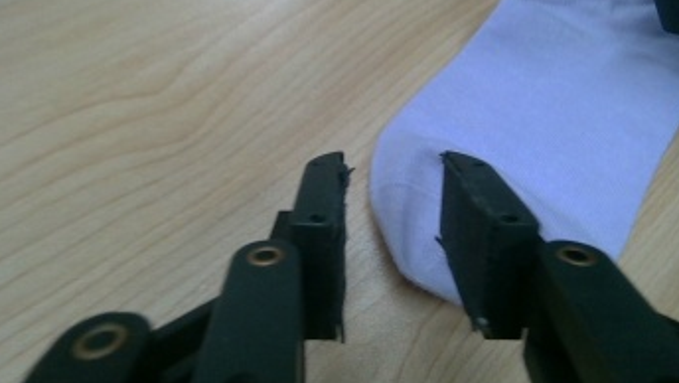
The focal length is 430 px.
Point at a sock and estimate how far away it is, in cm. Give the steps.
Pixel: (559, 99)
Edges: (452, 63), (644, 191)
Size in the image = √((644 - 452)² + (191 - 63)²) = 231 px
Physical size ≈ 8.1 cm
Depth = focal length · physical size / size in the image = 430 · 8.1 / 231 = 15.1 cm
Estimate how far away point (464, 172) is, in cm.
9.0
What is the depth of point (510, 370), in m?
0.114
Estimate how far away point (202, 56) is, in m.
0.170
